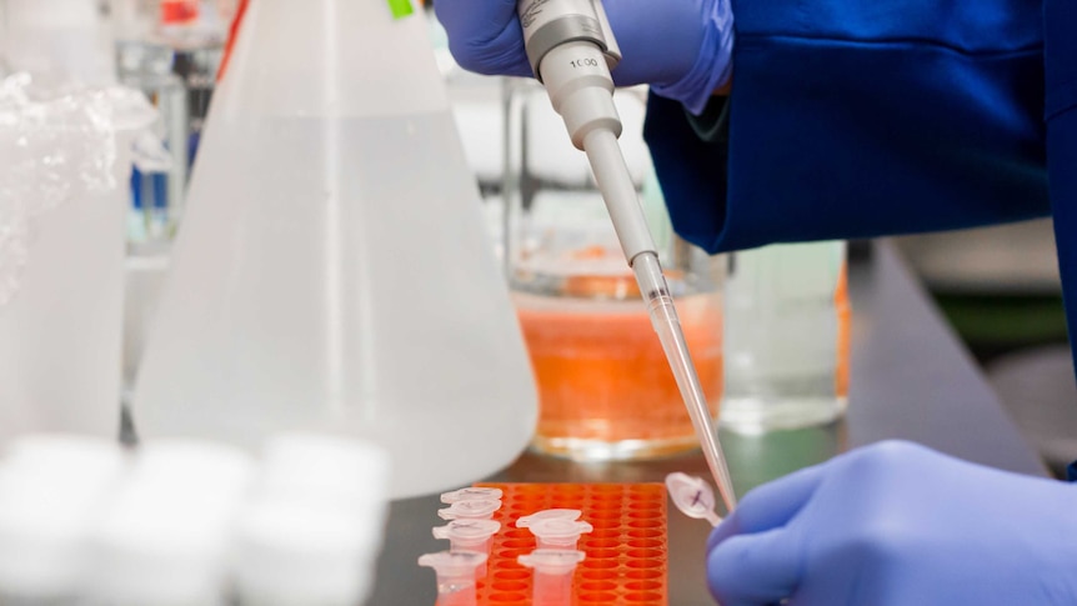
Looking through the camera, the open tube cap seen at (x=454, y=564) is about 47.7 cm away.
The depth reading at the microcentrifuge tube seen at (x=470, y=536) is 48.5 cm.
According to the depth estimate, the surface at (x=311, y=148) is 62.1 cm from the camera.
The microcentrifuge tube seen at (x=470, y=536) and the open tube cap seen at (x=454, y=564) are 1.1 cm apart.
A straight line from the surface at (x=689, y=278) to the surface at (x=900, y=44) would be 12.6 cm long.
